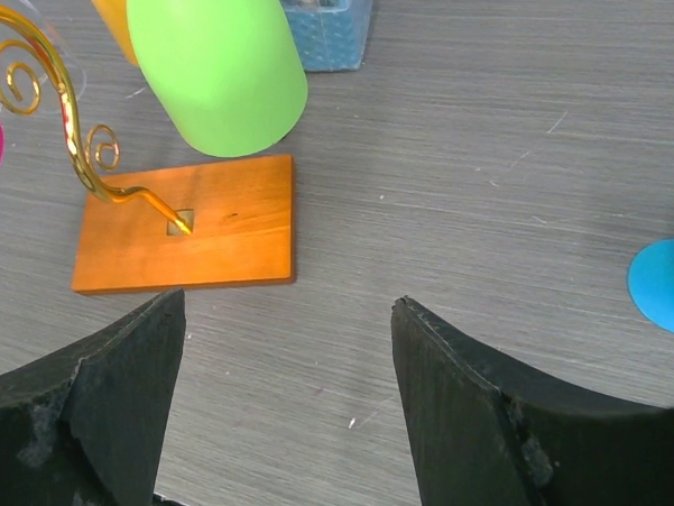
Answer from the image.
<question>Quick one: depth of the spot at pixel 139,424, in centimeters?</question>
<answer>10.6 cm, roughly.</answer>
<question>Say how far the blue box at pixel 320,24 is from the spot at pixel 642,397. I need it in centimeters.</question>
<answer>It's about 40.0 cm.</answer>
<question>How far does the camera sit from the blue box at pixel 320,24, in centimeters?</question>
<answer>Depth: 44.7 cm.</answer>
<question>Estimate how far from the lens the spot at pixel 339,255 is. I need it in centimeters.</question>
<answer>Its depth is about 42.9 cm.</answer>
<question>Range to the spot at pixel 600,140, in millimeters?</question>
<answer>The spot at pixel 600,140 sits about 433 mm away.</answer>
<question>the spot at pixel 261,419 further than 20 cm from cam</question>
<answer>Yes</answer>
